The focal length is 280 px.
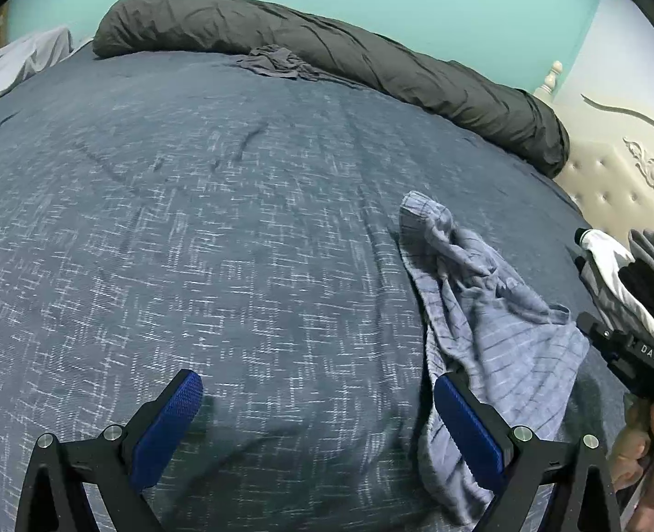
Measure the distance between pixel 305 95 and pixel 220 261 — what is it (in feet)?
1.508

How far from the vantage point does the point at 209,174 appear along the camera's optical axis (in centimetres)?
23.1

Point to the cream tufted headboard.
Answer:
(615, 176)

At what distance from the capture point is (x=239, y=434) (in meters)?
0.120

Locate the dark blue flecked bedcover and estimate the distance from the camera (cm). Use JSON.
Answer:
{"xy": [178, 227], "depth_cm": 18.4}

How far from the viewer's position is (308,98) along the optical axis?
48.4 centimetres

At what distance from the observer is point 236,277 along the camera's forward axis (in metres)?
0.177

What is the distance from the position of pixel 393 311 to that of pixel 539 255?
0.383m

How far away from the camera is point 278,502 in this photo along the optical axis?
0.101 m

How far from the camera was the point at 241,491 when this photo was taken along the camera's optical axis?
0.100 metres

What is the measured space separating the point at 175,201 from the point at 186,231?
1.42 inches

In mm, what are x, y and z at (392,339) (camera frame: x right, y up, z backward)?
(45, -50, -188)

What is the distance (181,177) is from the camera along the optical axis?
0.217 m

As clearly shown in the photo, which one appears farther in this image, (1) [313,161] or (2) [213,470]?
(1) [313,161]

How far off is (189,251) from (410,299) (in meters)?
0.167

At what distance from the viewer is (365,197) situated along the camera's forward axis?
286 millimetres

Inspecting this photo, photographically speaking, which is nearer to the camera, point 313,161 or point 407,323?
point 407,323

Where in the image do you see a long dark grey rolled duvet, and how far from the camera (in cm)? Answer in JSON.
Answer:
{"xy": [362, 61], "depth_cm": 66.6}

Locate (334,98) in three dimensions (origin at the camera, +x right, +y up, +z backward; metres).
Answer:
(0.019, 0.360, -0.536)

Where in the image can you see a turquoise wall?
(408, 1)

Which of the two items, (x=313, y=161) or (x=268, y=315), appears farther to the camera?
(x=313, y=161)
